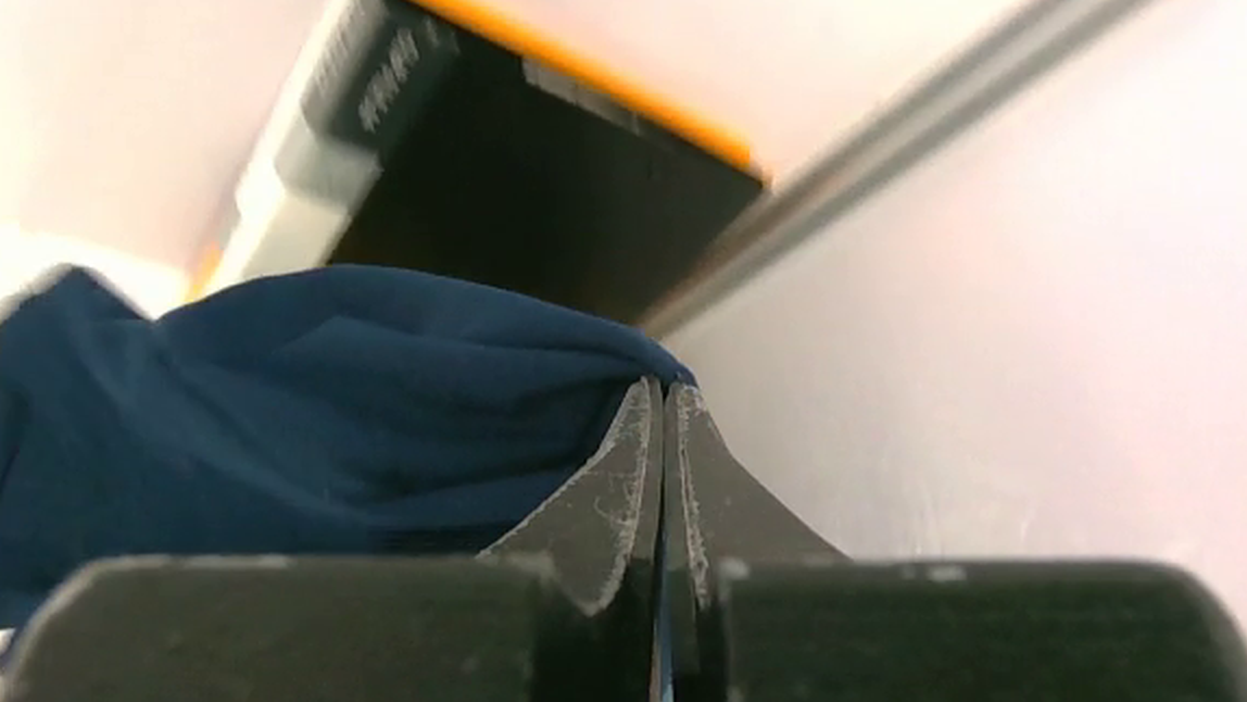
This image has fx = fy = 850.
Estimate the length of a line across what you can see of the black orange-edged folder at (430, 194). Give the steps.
True size ~ 24.8 cm
Opposite edges: (272, 113), (651, 307)
Size in pixels = sqrt((651 - 272)**2 + (307 - 113)**2) = 426 px
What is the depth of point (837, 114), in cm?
48.2
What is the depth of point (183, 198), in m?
0.511
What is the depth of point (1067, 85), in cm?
41.2
